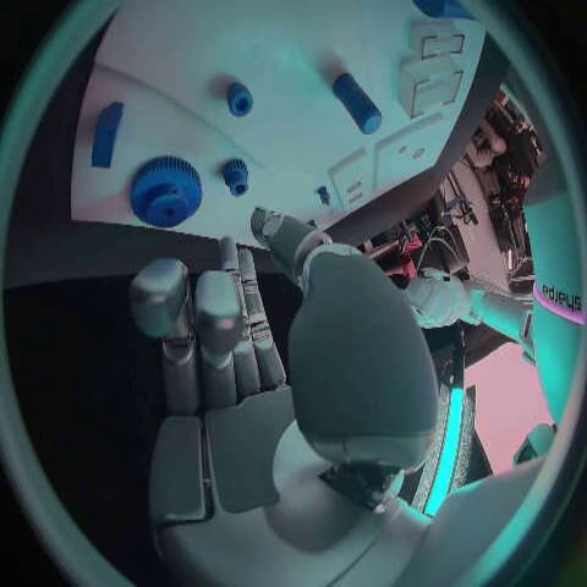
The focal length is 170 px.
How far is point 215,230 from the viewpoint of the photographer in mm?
199

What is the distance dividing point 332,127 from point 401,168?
0.179m

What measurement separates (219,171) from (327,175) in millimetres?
131

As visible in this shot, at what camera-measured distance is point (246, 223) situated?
0.214m

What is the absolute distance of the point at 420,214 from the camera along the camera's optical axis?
54.2 centimetres

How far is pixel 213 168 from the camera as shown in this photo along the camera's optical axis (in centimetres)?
11.7

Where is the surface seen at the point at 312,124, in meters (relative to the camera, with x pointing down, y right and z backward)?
(-0.111, 0.019, -0.107)

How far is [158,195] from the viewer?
0.309 feet

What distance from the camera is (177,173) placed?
96 millimetres

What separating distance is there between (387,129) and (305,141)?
0.104m

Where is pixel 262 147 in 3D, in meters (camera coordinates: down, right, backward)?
(-0.097, -0.022, -0.115)

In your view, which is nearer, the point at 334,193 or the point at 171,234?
the point at 171,234

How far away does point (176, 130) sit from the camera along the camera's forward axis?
74mm

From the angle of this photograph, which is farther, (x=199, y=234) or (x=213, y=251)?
(x=213, y=251)

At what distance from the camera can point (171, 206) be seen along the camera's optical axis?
0.108 metres

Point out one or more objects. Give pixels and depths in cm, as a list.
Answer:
- small blue toothed plastic gear (165, 191): 9.7 cm

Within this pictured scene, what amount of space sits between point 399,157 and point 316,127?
0.509ft

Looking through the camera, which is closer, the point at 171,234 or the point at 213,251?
the point at 171,234
